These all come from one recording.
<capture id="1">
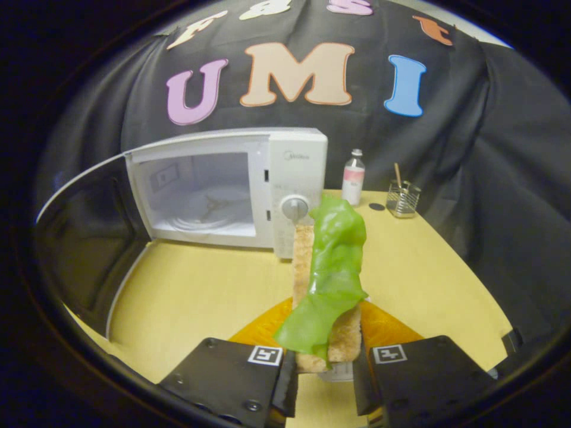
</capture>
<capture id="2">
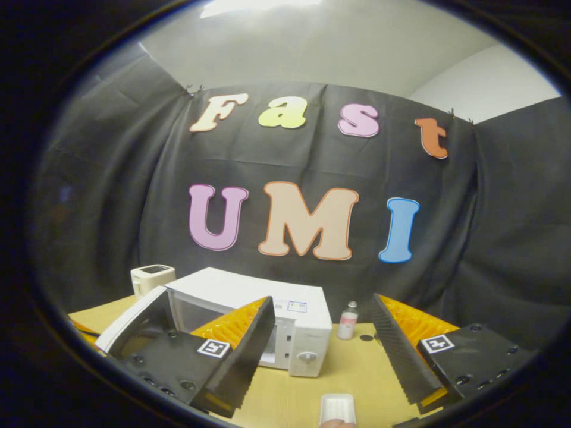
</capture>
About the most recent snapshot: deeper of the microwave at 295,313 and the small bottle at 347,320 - the small bottle
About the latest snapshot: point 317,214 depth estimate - 706mm
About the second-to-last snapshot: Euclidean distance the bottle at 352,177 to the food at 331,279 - 481mm
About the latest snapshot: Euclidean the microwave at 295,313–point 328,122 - 817mm
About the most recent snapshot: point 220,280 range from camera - 546mm
